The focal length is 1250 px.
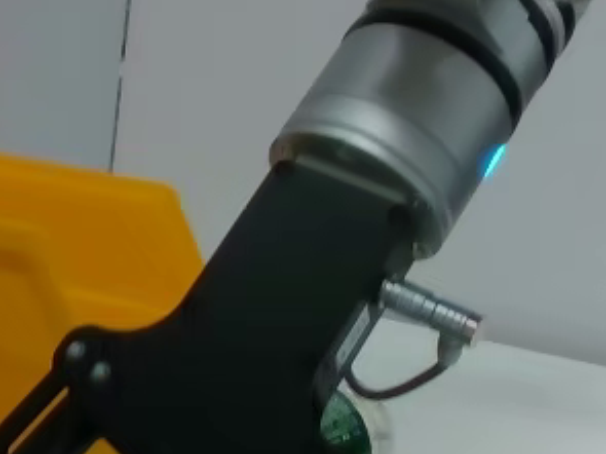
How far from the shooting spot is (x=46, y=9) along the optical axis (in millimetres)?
823

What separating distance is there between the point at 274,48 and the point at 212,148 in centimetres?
8.8

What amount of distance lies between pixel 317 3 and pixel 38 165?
34.2cm

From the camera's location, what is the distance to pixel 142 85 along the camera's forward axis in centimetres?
94.1

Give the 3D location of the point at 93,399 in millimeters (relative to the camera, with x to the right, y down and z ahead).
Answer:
(-54, 45, 319)

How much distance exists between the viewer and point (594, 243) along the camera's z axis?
2.853 feet

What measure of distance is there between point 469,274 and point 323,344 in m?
0.584

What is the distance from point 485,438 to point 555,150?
26.5 centimetres

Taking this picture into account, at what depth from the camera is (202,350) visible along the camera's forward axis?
321 millimetres

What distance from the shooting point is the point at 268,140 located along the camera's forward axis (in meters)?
0.920

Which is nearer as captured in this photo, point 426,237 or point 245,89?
point 426,237

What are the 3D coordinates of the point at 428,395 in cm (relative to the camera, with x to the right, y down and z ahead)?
(7.1, 9.7, 72.9)

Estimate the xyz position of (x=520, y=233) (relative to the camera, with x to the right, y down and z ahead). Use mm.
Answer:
(148, 4, 881)

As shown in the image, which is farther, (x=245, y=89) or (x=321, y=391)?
(x=245, y=89)

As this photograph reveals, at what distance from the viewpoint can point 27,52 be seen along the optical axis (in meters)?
0.811

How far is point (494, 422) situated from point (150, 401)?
0.414 m

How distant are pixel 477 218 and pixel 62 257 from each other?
1.200 ft

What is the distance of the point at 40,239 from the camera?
46.3 cm

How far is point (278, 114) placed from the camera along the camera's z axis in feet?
3.000

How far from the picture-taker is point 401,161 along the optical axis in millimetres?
346
